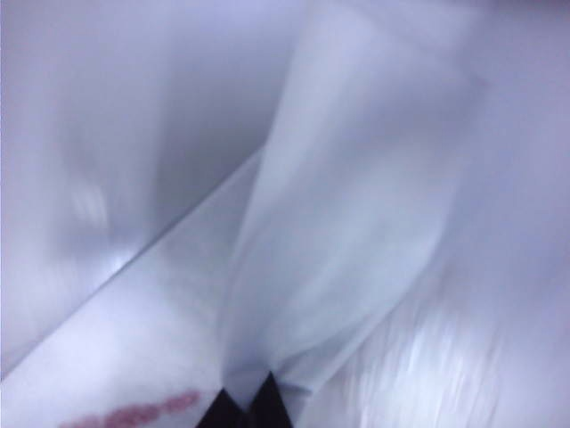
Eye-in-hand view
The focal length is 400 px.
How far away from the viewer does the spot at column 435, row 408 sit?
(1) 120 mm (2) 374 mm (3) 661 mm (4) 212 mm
1
